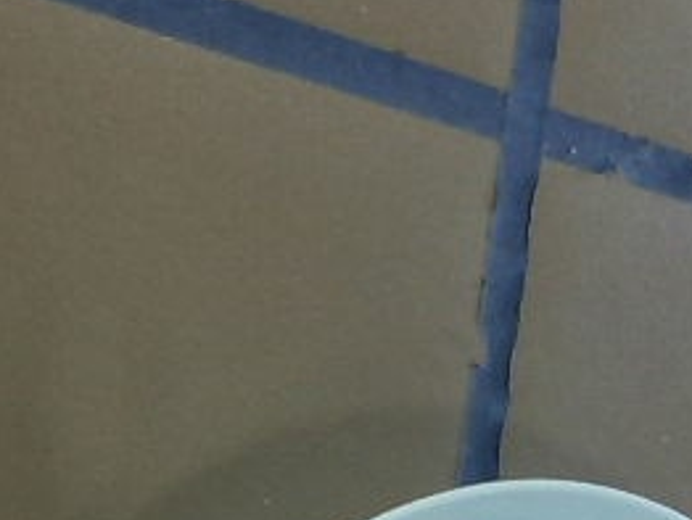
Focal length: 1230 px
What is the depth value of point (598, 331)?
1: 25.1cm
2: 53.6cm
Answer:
1: 25.1cm
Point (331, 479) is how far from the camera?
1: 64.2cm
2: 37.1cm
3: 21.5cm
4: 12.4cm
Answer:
3: 21.5cm
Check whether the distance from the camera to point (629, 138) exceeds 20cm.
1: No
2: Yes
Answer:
2: Yes
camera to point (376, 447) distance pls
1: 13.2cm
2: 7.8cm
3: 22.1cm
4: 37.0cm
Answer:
3: 22.1cm
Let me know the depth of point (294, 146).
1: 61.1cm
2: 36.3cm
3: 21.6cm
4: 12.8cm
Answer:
3: 21.6cm
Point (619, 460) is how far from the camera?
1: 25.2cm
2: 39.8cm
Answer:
1: 25.2cm
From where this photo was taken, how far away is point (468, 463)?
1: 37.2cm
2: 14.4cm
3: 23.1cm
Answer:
3: 23.1cm
